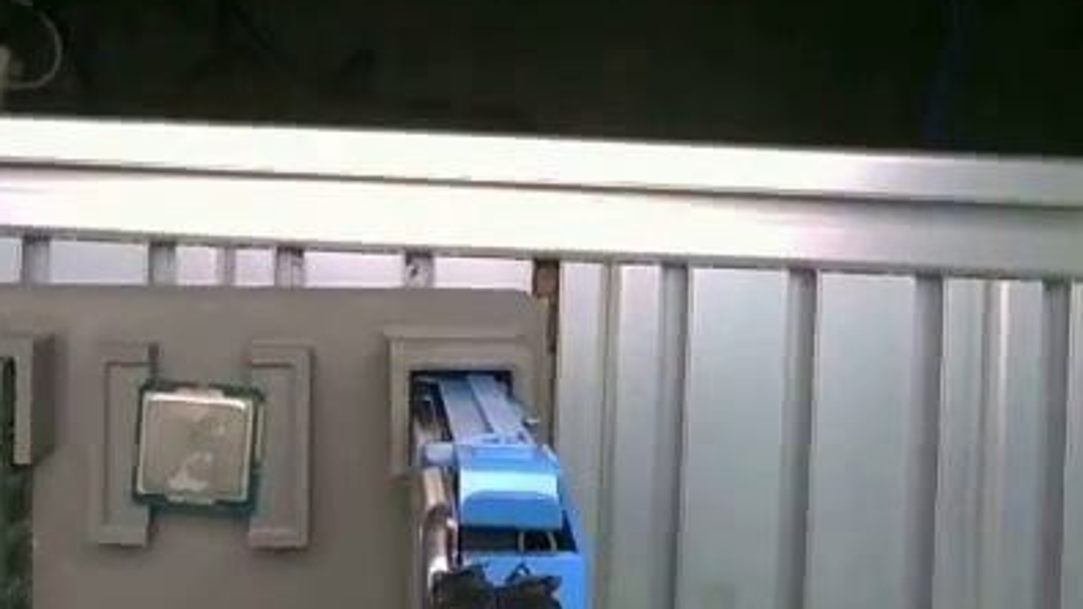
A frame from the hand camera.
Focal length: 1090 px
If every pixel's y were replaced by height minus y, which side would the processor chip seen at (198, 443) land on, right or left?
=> Left
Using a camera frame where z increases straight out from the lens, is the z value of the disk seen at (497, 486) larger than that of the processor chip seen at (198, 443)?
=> No
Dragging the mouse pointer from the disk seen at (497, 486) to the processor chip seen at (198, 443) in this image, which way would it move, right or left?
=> Left
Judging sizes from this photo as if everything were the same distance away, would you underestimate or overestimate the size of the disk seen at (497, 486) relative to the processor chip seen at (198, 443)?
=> Overestimate
